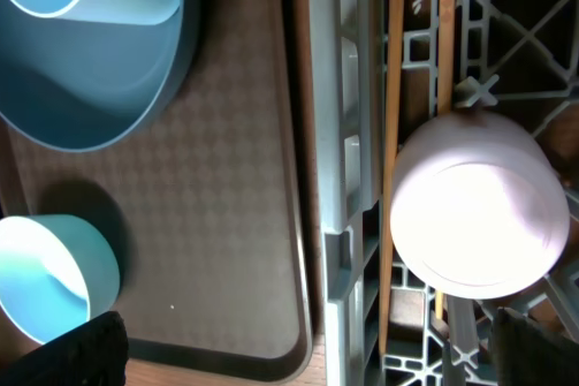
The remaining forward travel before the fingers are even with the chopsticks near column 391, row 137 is 13.1 cm.
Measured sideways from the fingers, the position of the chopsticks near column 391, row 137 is 5.0 cm to the right.
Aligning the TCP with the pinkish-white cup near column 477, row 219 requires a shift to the right.
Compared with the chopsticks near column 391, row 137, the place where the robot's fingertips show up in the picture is lower.
